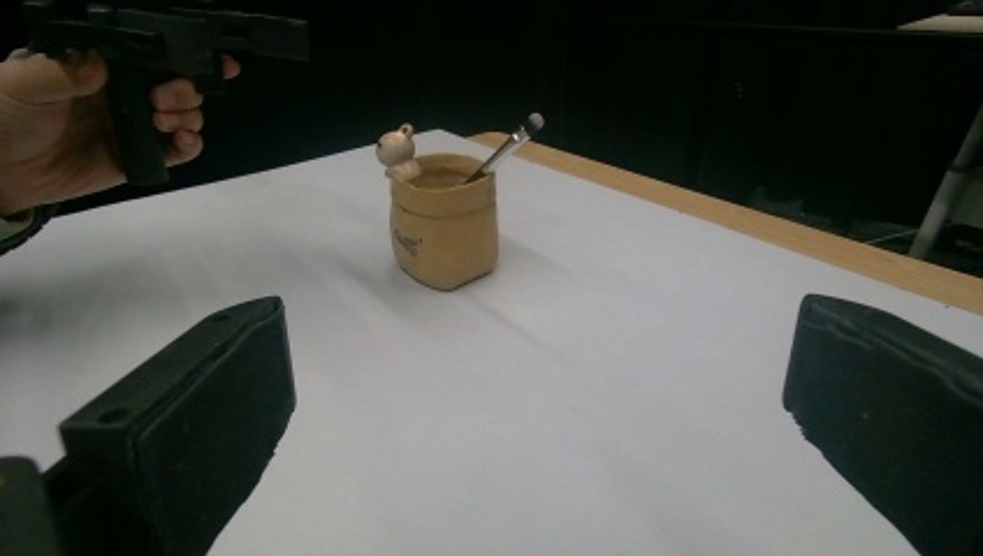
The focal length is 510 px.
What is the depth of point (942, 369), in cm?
6.1
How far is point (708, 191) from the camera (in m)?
1.645
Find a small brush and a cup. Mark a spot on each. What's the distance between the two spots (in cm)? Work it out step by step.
Small brush: at (534, 121), depth ≈ 31.3 cm
Cup: at (441, 211), depth ≈ 33.0 cm
Offset across the image ≈ 8.0 cm
Depth offset = 33.0 - 31.3 = 1.7 cm
Distance = sqrt(offset across the image^2 + depth offset^2) = sqrt(8.0^2 + 1.7^2) = 8.2 cm
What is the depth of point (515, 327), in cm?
32.4
